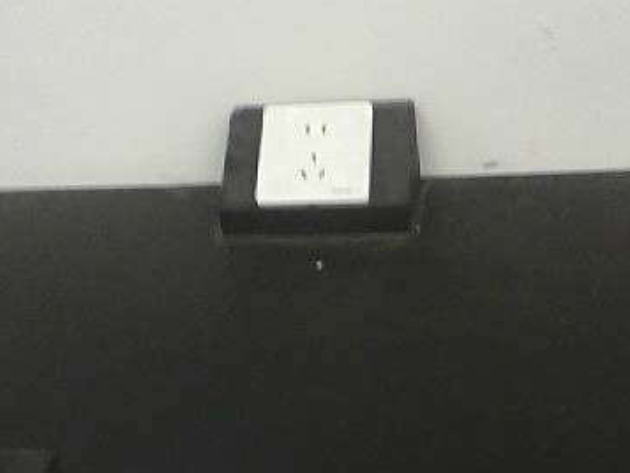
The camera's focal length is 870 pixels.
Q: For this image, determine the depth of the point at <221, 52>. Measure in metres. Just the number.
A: 0.685
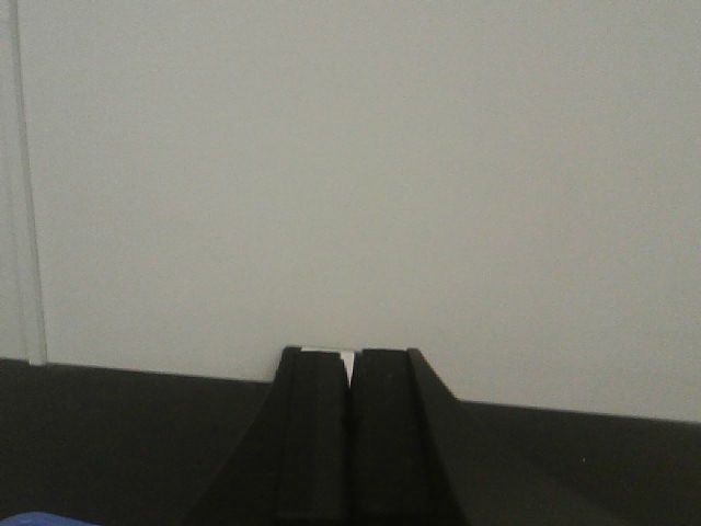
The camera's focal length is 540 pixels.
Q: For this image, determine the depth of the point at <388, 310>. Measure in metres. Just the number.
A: 0.831
